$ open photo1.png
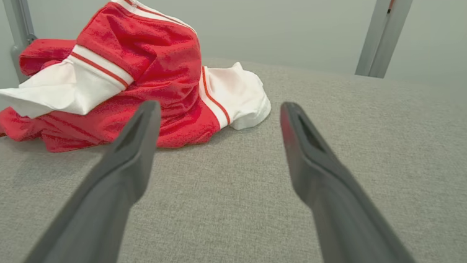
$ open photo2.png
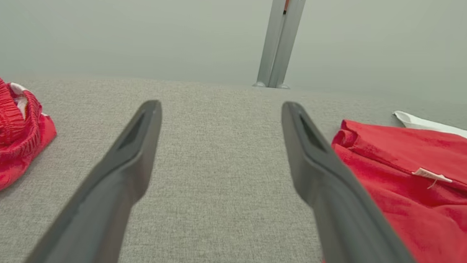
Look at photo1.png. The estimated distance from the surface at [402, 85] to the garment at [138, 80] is 16.1 inches.
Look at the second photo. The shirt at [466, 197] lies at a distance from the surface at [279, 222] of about 7.1 inches.
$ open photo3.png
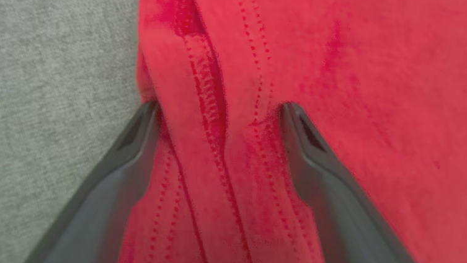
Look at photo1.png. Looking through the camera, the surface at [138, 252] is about 9.0 inches away.
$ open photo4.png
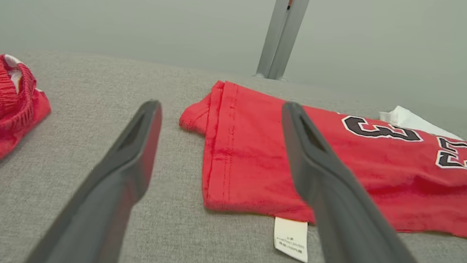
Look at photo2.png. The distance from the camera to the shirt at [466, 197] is 11.8 inches.
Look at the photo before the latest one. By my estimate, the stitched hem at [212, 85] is 3.6 inches from the camera.
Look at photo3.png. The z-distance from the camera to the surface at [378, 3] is 4.3 inches.
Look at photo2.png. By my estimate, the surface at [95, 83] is 16.5 inches from the camera.
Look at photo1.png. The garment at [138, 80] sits 11.6 inches from the camera.
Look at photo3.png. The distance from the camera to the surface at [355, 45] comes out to 4.2 inches.
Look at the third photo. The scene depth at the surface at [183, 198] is 3.7 inches.
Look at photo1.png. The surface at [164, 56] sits 11.5 inches from the camera.
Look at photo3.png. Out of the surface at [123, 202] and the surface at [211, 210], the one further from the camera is the surface at [211, 210].
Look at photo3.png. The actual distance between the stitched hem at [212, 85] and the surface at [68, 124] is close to 1.8 inches.
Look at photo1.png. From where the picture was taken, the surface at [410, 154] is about 13.0 inches away.
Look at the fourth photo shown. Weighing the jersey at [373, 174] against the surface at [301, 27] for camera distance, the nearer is the jersey at [373, 174].
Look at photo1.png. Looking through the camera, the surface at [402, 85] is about 19.2 inches away.
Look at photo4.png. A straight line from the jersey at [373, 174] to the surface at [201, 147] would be 6.3 inches long.
